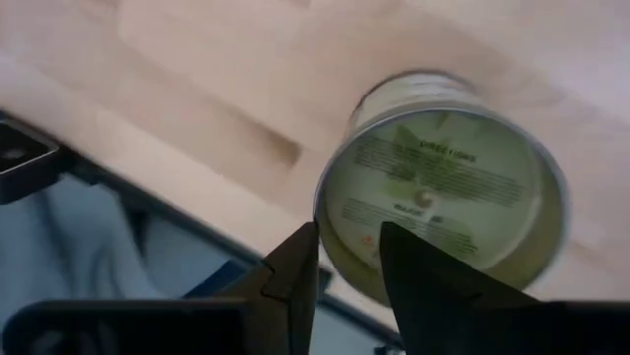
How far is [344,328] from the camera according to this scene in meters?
0.250

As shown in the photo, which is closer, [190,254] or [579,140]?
[579,140]

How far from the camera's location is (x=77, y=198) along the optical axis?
24.1 centimetres

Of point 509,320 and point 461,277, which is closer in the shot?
point 509,320

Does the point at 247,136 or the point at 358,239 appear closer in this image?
the point at 358,239

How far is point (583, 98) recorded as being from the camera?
0.151 meters

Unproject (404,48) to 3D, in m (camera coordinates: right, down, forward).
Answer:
(0.043, -0.065, 0.158)

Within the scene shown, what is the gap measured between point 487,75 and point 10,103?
310mm

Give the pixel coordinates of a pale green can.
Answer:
[443,211]

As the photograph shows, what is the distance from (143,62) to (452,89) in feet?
0.572

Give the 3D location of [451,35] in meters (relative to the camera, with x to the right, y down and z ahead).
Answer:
(0.063, -0.069, 0.151)

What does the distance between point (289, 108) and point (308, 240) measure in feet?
0.367

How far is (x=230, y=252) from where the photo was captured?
0.796 ft

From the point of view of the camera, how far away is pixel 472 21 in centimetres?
14.7

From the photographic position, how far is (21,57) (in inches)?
8.17

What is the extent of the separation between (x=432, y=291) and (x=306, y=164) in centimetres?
13.8

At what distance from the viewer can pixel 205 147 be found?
20.7 centimetres

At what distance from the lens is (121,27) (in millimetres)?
183
